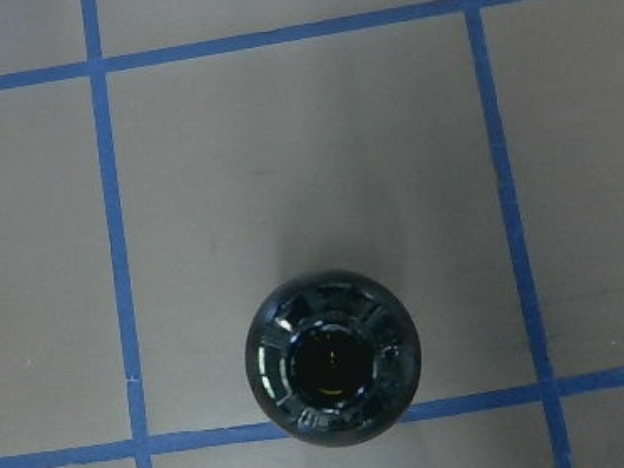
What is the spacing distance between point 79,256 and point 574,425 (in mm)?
313

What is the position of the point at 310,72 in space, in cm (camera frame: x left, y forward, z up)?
(0.1, 48.9, 10.2)

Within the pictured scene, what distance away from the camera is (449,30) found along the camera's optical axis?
0.490 m

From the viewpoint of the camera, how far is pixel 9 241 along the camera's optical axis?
0.480 m

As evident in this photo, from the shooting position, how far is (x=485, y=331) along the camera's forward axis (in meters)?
0.467

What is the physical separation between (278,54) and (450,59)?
10.8 centimetres

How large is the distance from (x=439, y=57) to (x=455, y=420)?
0.221 metres

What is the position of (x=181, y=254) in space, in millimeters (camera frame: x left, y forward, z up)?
(81, 477, -13)

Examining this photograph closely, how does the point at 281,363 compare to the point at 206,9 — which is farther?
the point at 206,9

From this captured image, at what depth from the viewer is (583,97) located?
0.484m

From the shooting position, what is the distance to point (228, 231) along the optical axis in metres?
0.478

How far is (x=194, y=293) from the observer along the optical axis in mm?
474

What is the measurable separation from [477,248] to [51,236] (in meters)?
0.263

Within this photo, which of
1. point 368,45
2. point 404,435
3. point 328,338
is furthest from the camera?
point 368,45

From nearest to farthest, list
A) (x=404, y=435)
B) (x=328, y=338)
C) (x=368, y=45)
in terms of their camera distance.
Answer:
1. (x=328, y=338)
2. (x=404, y=435)
3. (x=368, y=45)

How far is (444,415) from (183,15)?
0.297m

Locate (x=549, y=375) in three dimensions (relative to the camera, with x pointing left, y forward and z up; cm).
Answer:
(-13.9, 46.3, -8.3)

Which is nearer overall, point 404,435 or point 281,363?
point 281,363

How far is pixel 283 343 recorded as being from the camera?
319mm

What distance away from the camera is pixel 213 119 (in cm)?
48.7

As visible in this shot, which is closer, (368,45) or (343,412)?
(343,412)

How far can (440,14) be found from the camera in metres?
0.492

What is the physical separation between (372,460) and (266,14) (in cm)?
28.3
